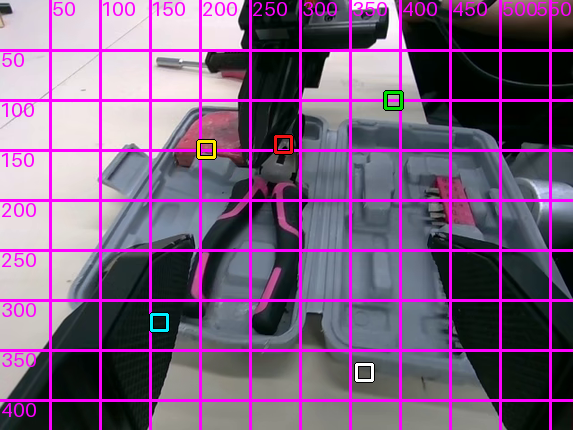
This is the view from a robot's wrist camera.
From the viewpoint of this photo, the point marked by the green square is 35.5 cm away.
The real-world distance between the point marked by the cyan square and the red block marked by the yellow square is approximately 20.0 cm.
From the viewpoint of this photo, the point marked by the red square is 26.7 cm away.
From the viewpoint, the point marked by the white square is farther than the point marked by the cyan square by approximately 9.1 cm.
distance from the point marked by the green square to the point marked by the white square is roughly 28.0 cm
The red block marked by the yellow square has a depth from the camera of 26.0 cm.
